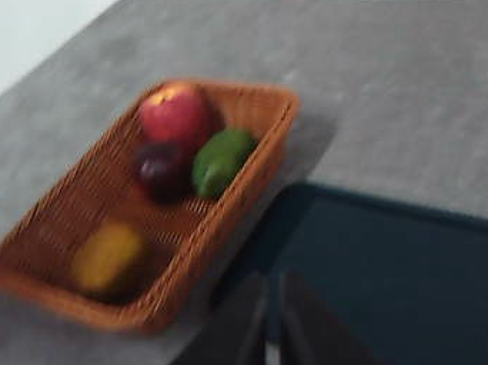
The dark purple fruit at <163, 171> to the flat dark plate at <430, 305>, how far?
26.6 cm.
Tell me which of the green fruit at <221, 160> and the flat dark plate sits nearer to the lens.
The flat dark plate.
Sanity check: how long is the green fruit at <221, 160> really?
7.4 cm.
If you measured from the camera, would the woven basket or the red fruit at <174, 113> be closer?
The woven basket.
